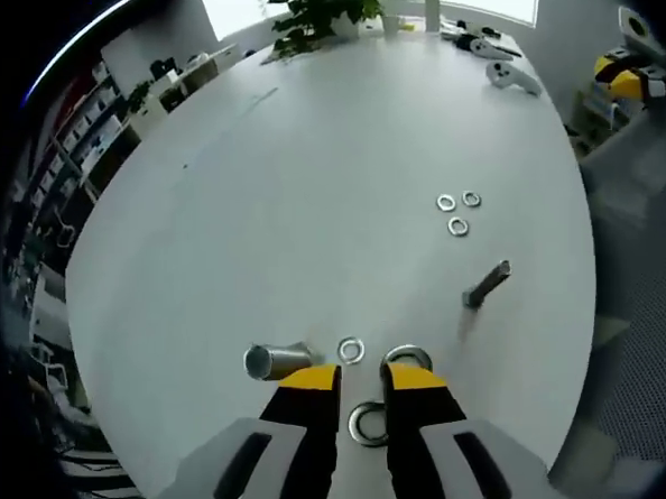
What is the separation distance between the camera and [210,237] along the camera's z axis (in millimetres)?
242

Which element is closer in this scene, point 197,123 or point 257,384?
point 257,384

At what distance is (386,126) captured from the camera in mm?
268

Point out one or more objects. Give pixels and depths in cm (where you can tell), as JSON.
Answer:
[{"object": "potted plant", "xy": [320, 11]}, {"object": "short metal cylinder", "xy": [275, 360], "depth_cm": 10.5}, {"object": "white tabletop", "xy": [320, 188], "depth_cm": 23.5}, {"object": "threaded stud", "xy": [486, 286], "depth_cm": 12.2}, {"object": "larger ring", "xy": [408, 357]}]

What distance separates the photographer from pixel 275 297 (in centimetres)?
19.0

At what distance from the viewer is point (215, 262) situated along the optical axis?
0.729 feet

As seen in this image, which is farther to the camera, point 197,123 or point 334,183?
point 197,123

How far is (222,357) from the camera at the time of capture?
174 millimetres

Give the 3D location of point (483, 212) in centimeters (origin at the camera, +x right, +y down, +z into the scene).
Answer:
(13.7, -3.6, 18.3)

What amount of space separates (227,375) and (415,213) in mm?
216

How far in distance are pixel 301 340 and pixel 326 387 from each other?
3.46 inches

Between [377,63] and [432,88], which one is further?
[377,63]

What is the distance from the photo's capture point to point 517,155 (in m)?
0.21

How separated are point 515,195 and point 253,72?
791mm

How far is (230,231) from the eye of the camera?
23.7 cm

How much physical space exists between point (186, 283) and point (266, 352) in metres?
0.17

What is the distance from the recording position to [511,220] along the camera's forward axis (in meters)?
0.17

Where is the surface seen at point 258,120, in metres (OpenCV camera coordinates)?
(-0.134, -0.222, 0.353)
